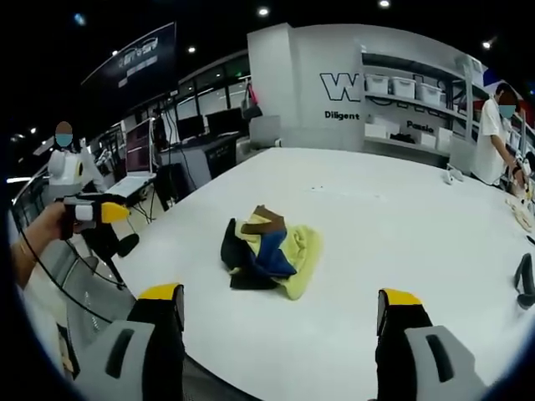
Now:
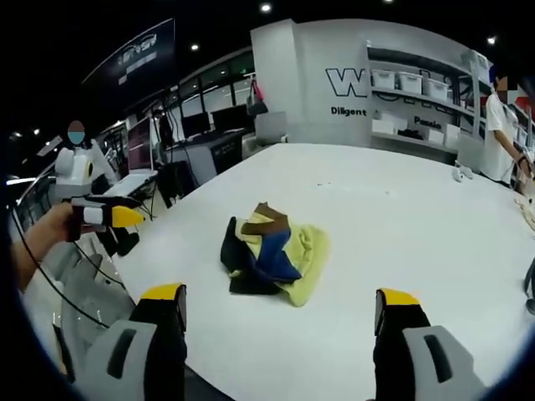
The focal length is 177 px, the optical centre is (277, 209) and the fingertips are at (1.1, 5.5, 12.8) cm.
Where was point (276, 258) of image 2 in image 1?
[273, 256]
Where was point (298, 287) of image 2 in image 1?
[293, 282]
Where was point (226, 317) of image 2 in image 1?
[227, 311]
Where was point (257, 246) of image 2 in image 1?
[256, 244]
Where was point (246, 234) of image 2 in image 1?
[246, 233]
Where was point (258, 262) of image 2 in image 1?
[258, 259]
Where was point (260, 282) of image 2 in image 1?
[258, 278]
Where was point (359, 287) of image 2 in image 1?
[353, 284]
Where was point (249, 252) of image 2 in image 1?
[249, 250]
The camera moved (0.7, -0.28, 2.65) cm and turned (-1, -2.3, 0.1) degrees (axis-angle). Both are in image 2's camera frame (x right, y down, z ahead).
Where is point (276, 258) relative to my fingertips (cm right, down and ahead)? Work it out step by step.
Same point in image 1: (273, 256)
Lens distortion: small
With the camera's turn undone = (273, 256) rotated by (1, 2.3, -0.1) degrees = (280, 253)
Parallax in y = 253 - 258 = -5 px, too small to triangulate
Depth by eye ~ 26.5 cm
Right of the camera ~ -0.1 cm
Down from the camera ~ 7.6 cm
From the fingertips = (right, down, depth) - fingertips = (-0.1, 7.6, 26.5) - (1.1, 5.5, 12.8) = (-1.2, 2.1, 13.7) cm
Would closing now pinch that exact spot? no
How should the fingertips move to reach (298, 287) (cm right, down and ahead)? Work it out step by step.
Same point in image 1: (293, 282)
Lens distortion: small
With the camera's turn undone = (293, 282) rotated by (1, 2.3, -0.1) degrees = (300, 279)
Parallax in y = 279 - 287 = -8 px, too small to triangulate
Depth by eye ~ 25.6 cm
Right of the camera ~ 3.2 cm
Down from the camera ~ 12.3 cm
From the fingertips = (right, down, depth) - fingertips = (3.2, 12.3, 25.6) - (1.1, 5.5, 12.8) = (2.1, 6.8, 12.8) cm
Would closing now pinch that exact spot? no
